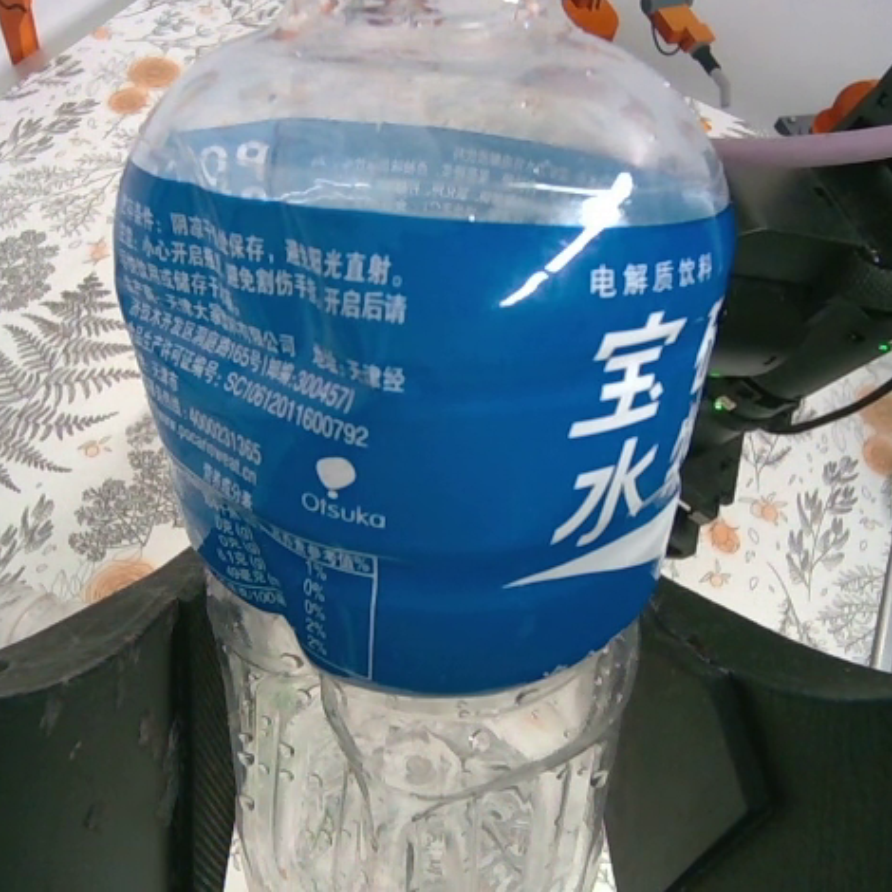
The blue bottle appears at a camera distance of 5.9 cm.
